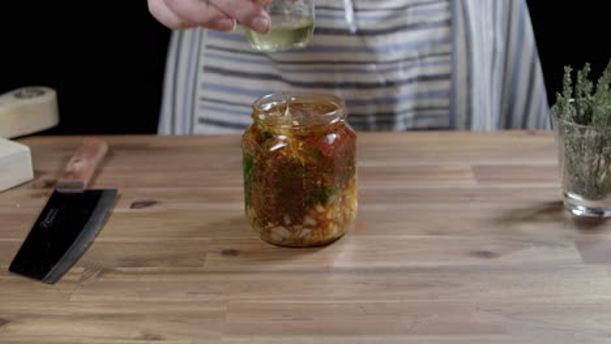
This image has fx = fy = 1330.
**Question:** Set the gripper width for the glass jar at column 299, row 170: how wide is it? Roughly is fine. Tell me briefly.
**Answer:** Somewhere near 9 centimetres.

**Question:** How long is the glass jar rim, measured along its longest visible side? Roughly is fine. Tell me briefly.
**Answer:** Roughly 8 centimetres.

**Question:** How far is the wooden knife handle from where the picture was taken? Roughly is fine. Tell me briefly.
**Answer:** Maybe 127 centimetres.

